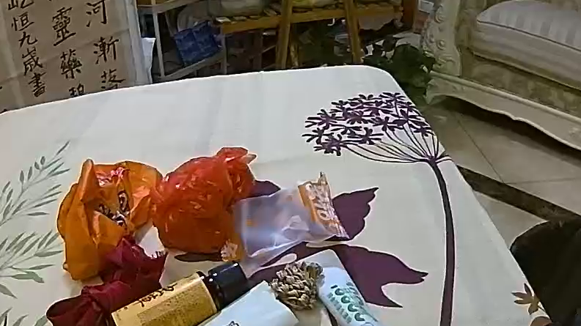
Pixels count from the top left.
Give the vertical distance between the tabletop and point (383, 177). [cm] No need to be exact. 0
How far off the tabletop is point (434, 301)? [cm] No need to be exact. 0
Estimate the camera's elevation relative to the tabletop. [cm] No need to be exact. 18
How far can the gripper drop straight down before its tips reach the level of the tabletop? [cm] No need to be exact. 7
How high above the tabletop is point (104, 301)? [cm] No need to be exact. 2
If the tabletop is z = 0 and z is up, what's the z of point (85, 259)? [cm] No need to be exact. 2
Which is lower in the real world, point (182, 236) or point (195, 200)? point (182, 236)
